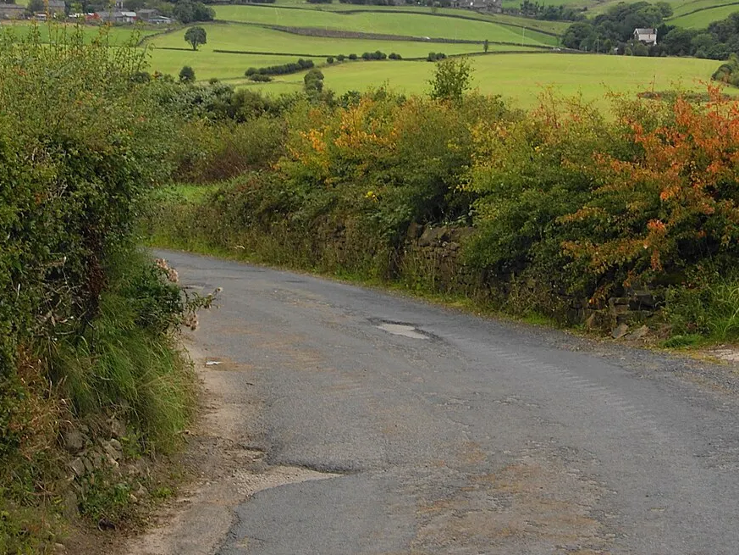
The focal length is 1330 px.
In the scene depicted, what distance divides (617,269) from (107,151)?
1247 cm

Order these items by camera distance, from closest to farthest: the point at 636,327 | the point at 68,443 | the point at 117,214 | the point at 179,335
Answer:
1. the point at 68,443
2. the point at 117,214
3. the point at 179,335
4. the point at 636,327

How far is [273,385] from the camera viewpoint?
1525cm

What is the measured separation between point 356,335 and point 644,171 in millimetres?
5086

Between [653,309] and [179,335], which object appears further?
[653,309]

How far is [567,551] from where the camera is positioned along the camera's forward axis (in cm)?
877

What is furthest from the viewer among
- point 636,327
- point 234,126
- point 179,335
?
point 234,126

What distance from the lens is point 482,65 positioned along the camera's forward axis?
68.4m

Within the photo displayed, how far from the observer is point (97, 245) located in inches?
441

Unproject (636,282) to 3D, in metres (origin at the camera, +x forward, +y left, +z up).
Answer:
(21.23, -4.23, -0.08)

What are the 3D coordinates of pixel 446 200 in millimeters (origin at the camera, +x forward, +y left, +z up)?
(28060, -1620, 1627)

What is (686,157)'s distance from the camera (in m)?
20.7

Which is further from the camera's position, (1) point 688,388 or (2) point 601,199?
(2) point 601,199

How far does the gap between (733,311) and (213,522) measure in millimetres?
11856

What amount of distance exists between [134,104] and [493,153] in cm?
1284

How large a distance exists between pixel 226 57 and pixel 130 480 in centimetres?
6497

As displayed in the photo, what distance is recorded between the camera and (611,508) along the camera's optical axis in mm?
9878

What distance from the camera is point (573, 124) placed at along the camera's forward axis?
2329 centimetres

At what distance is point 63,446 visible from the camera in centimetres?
955

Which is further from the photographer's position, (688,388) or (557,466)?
(688,388)

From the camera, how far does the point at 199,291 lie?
80.1 ft

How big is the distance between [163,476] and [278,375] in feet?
17.1

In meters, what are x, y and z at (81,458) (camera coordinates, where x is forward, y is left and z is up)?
(9.63, 2.07, -1.30)
